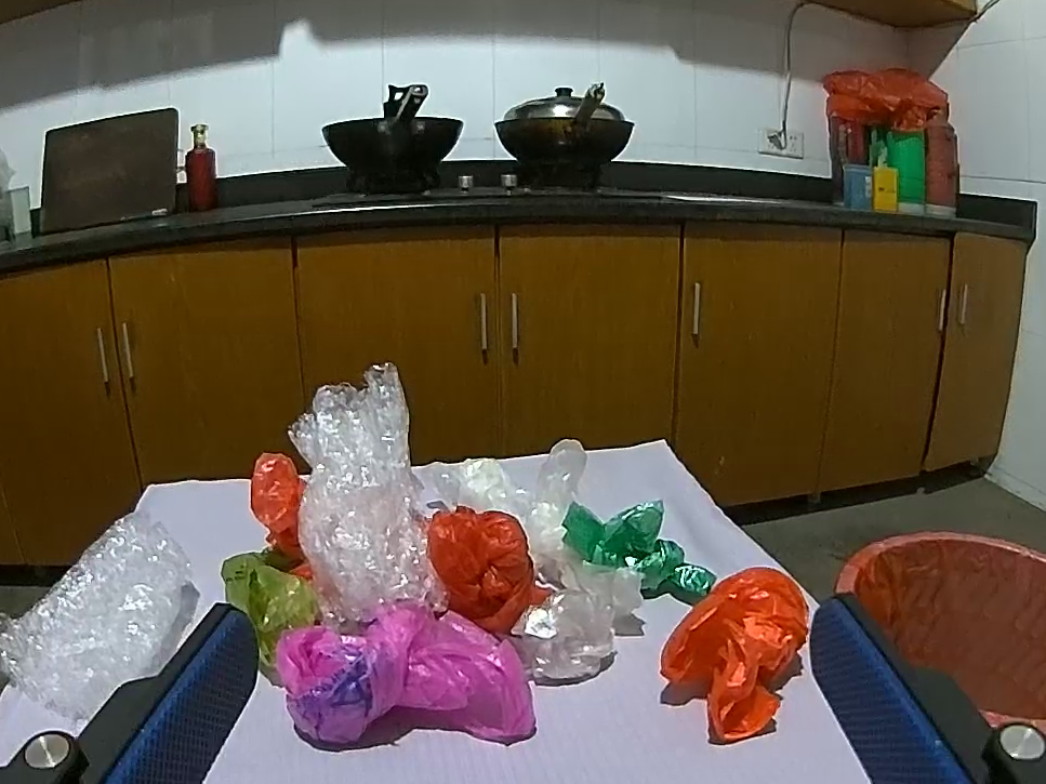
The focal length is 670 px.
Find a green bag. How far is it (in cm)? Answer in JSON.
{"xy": [629, 542], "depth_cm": 46.3}
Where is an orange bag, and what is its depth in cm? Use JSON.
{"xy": [740, 646], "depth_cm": 33.3}
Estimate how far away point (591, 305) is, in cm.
130.4
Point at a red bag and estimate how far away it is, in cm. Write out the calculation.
Position in the image: (480, 565)
Edges: (439, 587), (528, 551)
Span in pixels = sqrt((528 - 439)**2 + (587 - 551)**2) = 96 px
Real span ~ 5.6 cm
Distance from the camera = focal length * real span / span in pixels = 670 * 5.6 / 96 = 39.1 cm
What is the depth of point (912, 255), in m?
1.431
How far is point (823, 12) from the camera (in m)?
1.751
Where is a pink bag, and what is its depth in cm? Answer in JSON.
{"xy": [407, 672], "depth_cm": 33.2}
